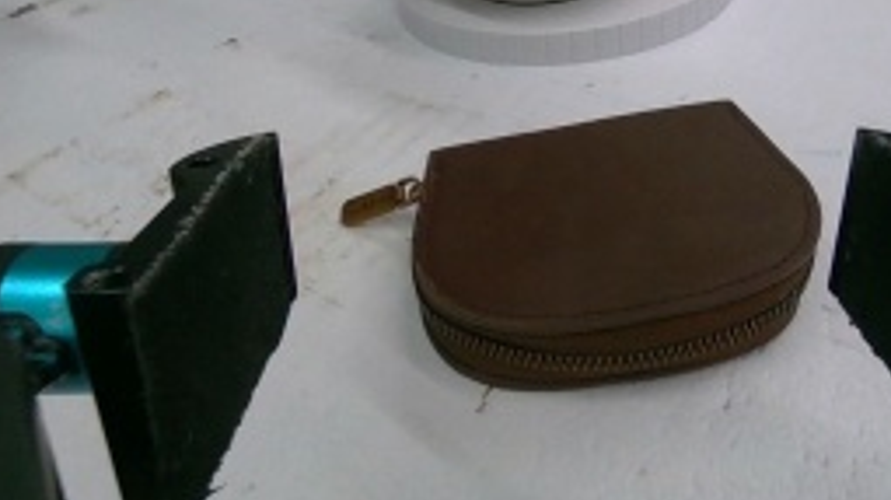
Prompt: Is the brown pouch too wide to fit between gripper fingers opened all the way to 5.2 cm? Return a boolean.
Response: True

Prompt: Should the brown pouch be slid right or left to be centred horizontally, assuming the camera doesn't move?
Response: Left.

